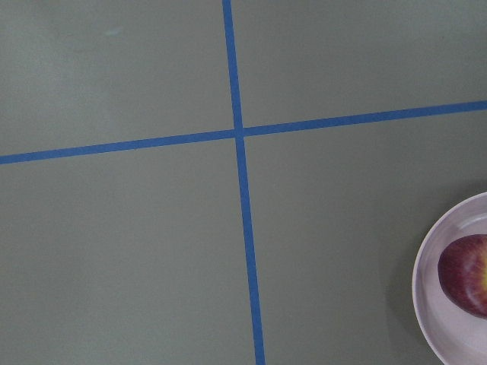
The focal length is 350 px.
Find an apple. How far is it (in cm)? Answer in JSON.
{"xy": [467, 273], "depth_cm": 30.7}
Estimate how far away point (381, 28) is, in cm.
40.0
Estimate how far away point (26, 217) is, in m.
0.42
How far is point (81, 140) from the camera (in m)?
0.42
